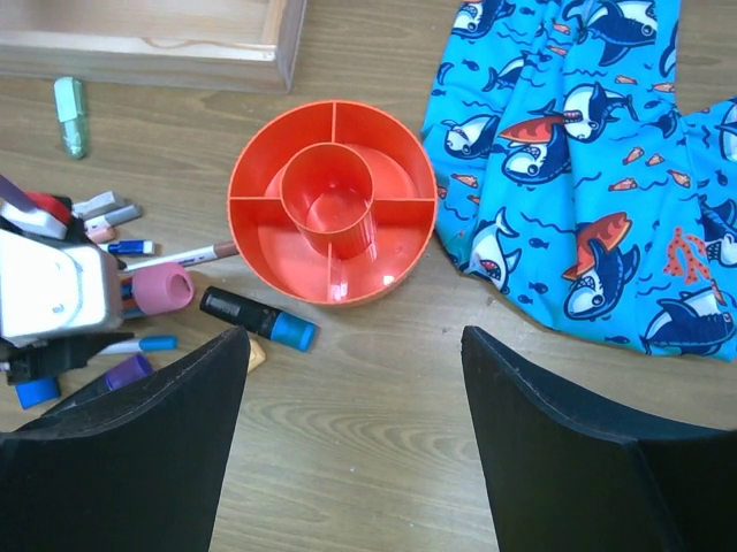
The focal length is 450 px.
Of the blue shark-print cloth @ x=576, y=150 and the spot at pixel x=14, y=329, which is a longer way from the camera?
The blue shark-print cloth @ x=576, y=150 is farther.
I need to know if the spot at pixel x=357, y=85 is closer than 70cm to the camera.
yes
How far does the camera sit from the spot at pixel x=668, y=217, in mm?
Depth: 350mm.
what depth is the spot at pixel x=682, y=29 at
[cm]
Depth: 41.8cm.
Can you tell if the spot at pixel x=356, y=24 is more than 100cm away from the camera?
no
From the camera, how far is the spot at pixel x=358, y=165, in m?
0.309m or so.
